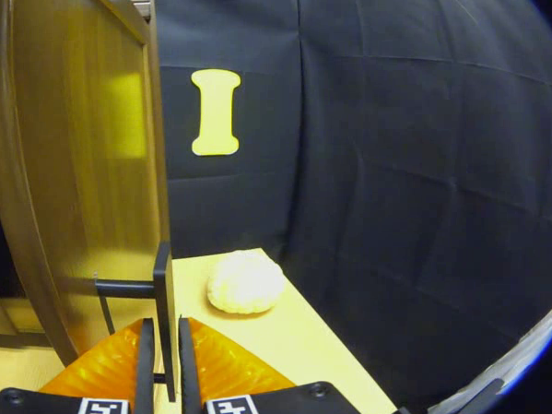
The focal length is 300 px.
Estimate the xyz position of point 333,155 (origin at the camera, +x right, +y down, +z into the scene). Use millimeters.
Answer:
(197, -183, 958)

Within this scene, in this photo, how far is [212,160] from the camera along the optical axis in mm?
866

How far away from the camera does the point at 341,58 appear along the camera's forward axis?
0.844 metres

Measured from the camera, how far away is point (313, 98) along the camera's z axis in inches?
37.07

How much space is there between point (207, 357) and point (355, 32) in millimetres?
1014

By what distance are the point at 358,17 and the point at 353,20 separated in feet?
0.078

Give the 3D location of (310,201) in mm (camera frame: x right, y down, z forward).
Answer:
(123, -20, 1049)

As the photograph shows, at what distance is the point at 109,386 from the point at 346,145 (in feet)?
3.104

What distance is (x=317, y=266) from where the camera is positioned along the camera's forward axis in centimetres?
107.9

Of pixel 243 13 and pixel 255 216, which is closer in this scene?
pixel 243 13

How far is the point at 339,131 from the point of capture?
0.924 meters

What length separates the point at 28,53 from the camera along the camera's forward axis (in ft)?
0.161

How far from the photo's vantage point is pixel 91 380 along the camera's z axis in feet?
0.195

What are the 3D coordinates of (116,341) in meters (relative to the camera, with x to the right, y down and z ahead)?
(-0.052, 0.058, 0.086)

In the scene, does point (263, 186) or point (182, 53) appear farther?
point (263, 186)

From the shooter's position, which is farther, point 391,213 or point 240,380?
point 391,213

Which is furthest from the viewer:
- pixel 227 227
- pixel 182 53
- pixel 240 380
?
pixel 227 227

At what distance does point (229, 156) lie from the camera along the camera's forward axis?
89.3 cm

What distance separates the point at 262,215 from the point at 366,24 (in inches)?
32.45

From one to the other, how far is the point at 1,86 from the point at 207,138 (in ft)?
2.703

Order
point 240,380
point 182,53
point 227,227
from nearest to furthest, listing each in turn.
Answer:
point 240,380, point 182,53, point 227,227

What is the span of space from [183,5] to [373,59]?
595 mm

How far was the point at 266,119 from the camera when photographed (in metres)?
0.927
